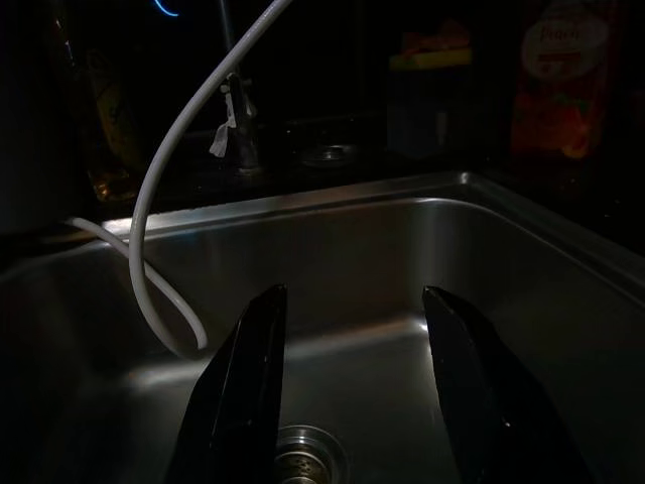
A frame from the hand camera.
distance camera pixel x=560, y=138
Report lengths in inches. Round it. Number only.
17
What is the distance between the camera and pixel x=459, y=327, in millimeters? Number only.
87
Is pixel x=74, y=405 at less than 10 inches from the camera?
no
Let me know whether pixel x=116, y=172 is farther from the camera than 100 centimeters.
no
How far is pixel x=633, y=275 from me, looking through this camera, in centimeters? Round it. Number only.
29
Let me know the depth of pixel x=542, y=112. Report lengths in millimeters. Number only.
443
